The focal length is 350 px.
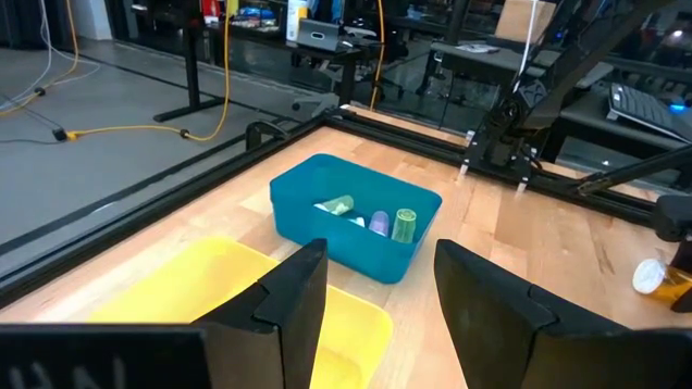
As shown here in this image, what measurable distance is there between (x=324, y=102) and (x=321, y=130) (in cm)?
291.9

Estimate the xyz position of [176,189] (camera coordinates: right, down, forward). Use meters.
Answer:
(-0.224, -0.006, 0.465)

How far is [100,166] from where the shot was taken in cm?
216.6

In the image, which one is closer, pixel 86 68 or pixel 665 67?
pixel 665 67

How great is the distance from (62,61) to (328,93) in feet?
9.576

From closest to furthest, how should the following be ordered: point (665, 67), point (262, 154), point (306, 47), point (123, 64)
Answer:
point (262, 154) → point (306, 47) → point (665, 67) → point (123, 64)

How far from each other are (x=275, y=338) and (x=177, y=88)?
414.9 cm

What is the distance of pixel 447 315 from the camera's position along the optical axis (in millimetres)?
94

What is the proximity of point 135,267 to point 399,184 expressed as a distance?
1.048ft

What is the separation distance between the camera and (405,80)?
360.6cm

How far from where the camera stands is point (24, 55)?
148.47 inches

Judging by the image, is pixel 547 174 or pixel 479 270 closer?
pixel 479 270

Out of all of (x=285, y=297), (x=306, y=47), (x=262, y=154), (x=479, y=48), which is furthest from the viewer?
(x=306, y=47)

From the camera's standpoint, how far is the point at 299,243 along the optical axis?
432 millimetres

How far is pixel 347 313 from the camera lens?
0.294m

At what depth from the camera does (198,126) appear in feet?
9.608

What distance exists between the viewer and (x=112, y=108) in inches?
116.44

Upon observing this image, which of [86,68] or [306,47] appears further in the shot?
[86,68]

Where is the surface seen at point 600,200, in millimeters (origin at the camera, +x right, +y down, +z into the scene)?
(473, 11, 645)

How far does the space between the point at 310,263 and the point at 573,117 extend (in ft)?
3.785

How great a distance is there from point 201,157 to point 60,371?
2.588 metres

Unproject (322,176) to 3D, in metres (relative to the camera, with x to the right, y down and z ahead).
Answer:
(-0.034, -0.026, 0.513)

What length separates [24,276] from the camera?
310 millimetres
